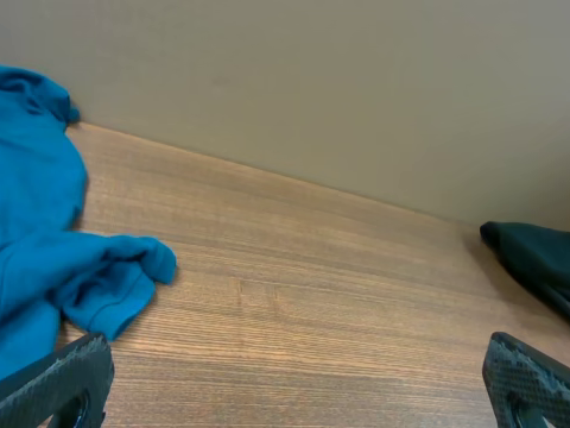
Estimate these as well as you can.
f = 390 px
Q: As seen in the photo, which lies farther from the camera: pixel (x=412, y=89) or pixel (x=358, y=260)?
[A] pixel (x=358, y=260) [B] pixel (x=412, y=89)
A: B
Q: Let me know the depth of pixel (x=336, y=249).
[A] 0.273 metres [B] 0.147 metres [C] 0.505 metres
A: C
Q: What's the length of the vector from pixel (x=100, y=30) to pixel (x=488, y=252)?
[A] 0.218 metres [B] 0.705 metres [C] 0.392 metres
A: B
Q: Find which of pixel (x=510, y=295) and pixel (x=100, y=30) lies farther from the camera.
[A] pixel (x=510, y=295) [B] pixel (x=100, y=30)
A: A
